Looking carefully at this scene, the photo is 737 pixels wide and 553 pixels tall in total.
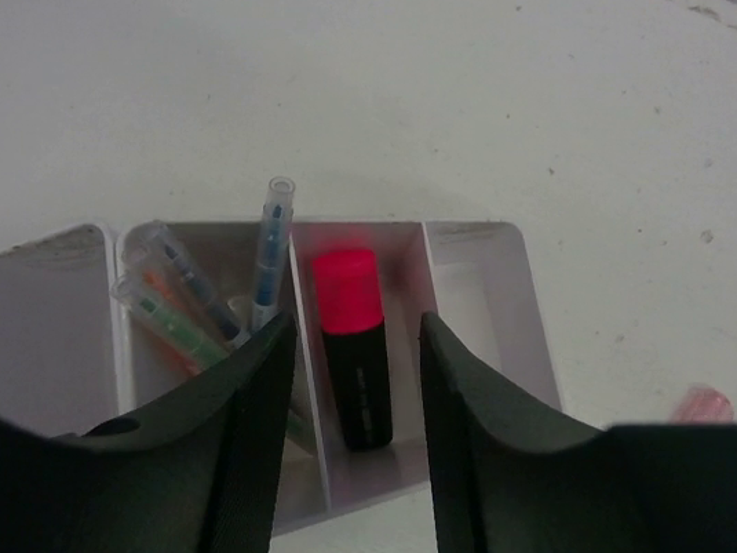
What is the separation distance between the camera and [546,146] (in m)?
0.31

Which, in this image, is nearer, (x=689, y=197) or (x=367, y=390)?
(x=367, y=390)

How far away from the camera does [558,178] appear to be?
0.31 m

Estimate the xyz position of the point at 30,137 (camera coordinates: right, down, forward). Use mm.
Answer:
(-190, -78, 303)

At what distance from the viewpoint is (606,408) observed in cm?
28.3

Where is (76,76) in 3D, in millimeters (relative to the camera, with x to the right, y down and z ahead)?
(-170, -116, 311)

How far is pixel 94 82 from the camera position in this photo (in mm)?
311

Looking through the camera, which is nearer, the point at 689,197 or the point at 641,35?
the point at 689,197

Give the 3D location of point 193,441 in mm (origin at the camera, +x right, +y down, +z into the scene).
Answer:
(-23, 22, 72)

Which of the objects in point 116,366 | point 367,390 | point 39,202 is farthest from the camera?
point 39,202

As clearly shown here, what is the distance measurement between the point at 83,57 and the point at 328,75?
144 mm

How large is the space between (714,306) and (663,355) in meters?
0.04

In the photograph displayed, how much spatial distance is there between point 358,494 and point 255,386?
8.9 centimetres

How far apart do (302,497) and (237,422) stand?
9.4 cm

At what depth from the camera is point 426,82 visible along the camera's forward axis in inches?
12.53

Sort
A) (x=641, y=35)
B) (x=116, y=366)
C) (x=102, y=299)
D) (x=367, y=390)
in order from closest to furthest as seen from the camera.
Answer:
(x=116, y=366) < (x=102, y=299) < (x=367, y=390) < (x=641, y=35)

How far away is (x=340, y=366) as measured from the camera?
0.691 feet

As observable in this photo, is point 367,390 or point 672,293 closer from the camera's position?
point 367,390

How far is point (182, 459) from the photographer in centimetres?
6.8

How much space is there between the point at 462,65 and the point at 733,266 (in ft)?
0.65

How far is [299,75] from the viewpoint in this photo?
316 millimetres

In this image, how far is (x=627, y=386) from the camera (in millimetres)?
286

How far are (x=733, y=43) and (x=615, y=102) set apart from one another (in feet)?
0.31
